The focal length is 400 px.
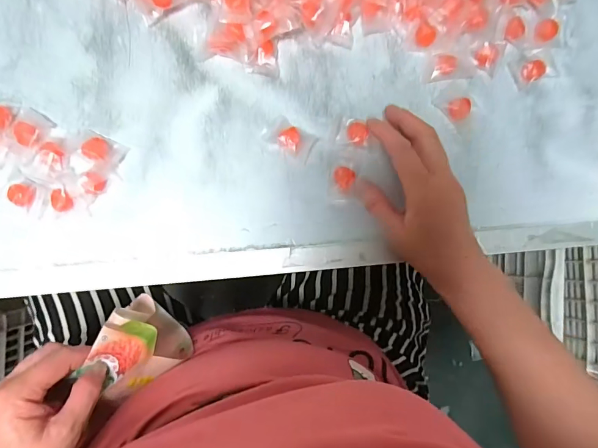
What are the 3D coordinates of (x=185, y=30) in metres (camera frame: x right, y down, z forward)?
(-0.113, -0.192, 0.390)

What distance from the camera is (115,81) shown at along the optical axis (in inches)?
15.10

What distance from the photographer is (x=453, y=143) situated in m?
0.407

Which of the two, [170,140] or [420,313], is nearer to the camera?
[170,140]

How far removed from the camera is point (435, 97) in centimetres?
40.8

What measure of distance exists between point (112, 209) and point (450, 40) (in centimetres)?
37.0

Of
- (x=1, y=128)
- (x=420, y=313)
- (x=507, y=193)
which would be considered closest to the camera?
(x=1, y=128)

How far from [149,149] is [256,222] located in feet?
0.414

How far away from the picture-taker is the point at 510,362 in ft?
1.051

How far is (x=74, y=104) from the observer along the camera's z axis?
0.377m

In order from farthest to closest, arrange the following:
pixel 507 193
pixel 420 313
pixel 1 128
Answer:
pixel 420 313 > pixel 507 193 > pixel 1 128

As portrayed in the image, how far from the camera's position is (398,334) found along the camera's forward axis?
462 mm

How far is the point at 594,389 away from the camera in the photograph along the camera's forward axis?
0.309 meters

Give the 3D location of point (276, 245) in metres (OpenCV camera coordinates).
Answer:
(-0.023, 0.021, 0.386)

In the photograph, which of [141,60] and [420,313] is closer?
[141,60]

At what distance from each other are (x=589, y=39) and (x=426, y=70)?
18.0 centimetres

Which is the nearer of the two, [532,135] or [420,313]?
[532,135]

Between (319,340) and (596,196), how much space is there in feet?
1.049

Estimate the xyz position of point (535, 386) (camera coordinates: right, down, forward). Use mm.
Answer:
(182, 126, 313)

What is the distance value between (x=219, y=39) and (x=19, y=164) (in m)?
0.224

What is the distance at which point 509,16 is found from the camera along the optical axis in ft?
1.329

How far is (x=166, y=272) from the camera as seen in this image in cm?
36.7

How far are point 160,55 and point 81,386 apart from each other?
31.0cm
